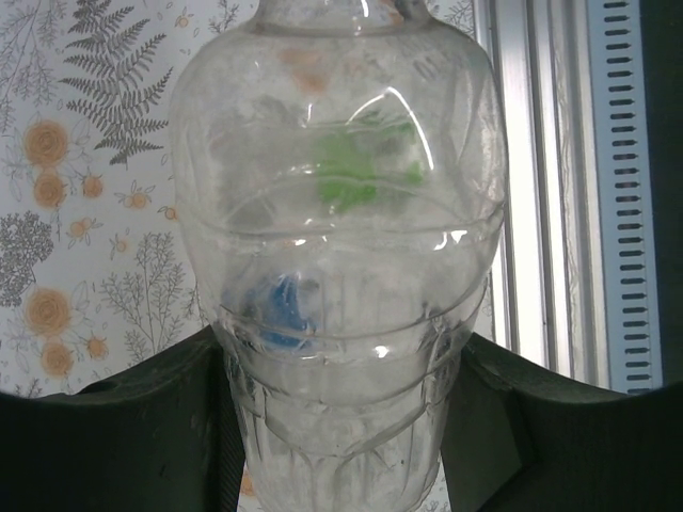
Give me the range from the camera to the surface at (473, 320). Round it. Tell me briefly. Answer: Depth: 13 inches.
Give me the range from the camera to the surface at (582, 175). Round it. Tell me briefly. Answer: Depth: 13 inches.
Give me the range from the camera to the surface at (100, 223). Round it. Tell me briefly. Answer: Depth: 14 inches.
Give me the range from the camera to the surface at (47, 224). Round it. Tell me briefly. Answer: Depth: 14 inches.
